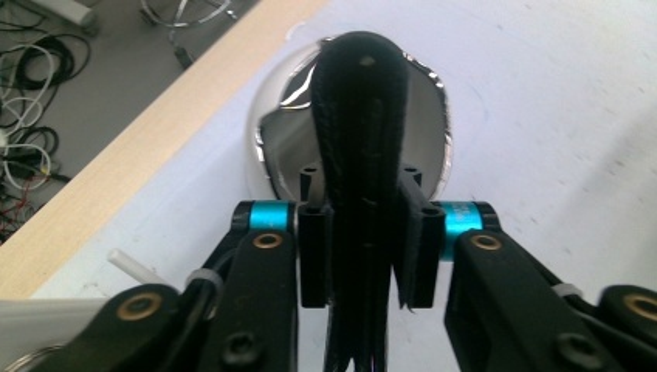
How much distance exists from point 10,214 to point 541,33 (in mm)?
1391

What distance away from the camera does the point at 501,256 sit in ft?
0.229

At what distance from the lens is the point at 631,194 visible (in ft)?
0.885

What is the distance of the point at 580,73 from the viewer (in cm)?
30.5

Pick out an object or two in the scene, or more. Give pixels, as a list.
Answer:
- pouch [361, 117]

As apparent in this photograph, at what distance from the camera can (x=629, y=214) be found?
265 mm

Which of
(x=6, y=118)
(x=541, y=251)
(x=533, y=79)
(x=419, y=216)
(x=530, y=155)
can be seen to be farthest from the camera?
(x=6, y=118)

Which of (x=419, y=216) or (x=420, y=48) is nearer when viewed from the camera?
(x=419, y=216)

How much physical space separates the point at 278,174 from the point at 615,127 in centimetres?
29.6

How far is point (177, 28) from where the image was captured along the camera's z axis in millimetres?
1148

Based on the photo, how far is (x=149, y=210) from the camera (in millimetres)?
295

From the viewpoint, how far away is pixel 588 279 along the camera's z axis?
0.831ft

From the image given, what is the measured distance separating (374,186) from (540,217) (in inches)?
9.55

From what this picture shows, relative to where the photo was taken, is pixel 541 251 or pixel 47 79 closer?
pixel 541 251

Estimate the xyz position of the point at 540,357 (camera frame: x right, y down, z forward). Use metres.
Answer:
(0.029, 0.024, 0.046)

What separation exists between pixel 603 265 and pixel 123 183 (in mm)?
420

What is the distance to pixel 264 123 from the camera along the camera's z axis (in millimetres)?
185

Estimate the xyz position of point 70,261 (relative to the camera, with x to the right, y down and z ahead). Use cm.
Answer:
(-22.1, 6.4, 28.6)
